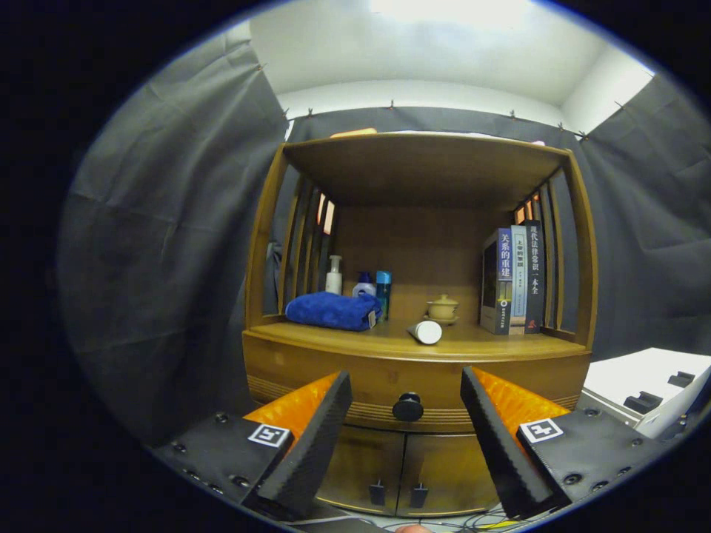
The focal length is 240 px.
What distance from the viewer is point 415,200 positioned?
64.5 cm

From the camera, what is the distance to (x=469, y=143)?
33.6 centimetres

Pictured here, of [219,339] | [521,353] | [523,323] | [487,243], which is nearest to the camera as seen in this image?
[521,353]

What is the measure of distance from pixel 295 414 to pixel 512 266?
47.5cm

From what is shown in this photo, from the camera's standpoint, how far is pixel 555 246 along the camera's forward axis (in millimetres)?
346

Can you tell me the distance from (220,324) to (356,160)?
846 mm

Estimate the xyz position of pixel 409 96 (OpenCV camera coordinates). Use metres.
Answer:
(0.214, -1.043, 0.958)

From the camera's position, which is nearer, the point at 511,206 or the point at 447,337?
the point at 447,337

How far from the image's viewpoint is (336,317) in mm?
435

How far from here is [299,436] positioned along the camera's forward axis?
0.071 metres

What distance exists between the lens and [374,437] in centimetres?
26.0

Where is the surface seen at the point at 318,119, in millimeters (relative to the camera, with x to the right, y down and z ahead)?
(-250, -900, 1073)

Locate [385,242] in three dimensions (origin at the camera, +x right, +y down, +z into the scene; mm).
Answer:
(87, -82, 709)

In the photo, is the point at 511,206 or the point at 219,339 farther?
the point at 219,339

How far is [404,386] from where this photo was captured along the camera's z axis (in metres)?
0.270

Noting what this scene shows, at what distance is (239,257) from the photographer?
0.966 m

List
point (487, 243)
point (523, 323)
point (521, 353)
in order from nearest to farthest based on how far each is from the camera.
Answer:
point (521, 353) < point (523, 323) < point (487, 243)

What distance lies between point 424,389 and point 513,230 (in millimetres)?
397

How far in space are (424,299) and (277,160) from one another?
54.4 centimetres

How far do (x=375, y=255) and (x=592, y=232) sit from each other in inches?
22.23

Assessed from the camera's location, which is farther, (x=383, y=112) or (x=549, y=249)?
(x=383, y=112)

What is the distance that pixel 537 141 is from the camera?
2.425 feet

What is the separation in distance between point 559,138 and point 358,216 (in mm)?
1100
